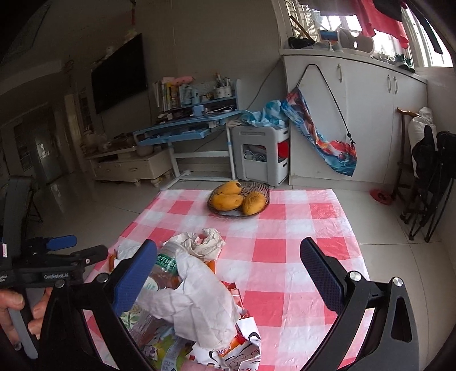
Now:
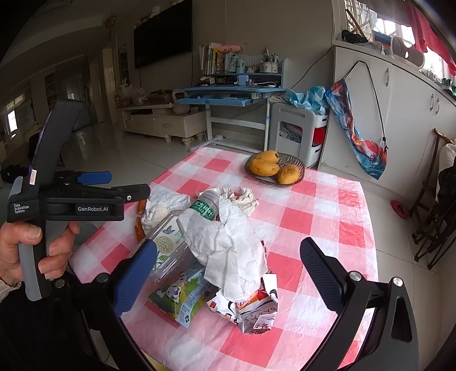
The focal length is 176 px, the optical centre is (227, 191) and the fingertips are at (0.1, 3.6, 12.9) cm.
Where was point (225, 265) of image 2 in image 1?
[193, 321]
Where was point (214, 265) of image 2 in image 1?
[182, 322]
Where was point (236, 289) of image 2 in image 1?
[211, 340]
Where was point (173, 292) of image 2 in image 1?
[149, 351]
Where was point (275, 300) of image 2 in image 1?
[255, 343]
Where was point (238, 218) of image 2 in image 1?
[198, 270]
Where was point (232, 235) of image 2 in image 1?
[194, 289]
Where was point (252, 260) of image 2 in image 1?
[221, 310]
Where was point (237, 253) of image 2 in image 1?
[201, 308]
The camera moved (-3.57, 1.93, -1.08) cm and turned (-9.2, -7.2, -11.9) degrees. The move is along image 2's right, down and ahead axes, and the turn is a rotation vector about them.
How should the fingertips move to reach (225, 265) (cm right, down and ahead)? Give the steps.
In image 1: (193, 321)
Lens distortion: too large to triangulate
Depth ≈ 16.1 cm
Right of the camera ≈ -0.2 cm
Down from the camera ≈ 7.2 cm
Offset = (right, down, depth) - fingertips = (-0.2, 7.2, 16.1) - (0.1, 3.6, 12.9) = (-0.3, 3.6, 3.2) cm
Is that point where the fingertips would close? no
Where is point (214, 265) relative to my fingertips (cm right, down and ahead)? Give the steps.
In image 1: (182, 322)
Lens distortion: too large to triangulate
Depth ≈ 16.1 cm
Right of the camera ≈ -1.3 cm
Down from the camera ≈ 7.2 cm
Offset = (right, down, depth) - fingertips = (-1.3, 7.2, 16.1) - (0.1, 3.6, 12.9) = (-1.4, 3.6, 3.2) cm
Is that point where the fingertips would close? no
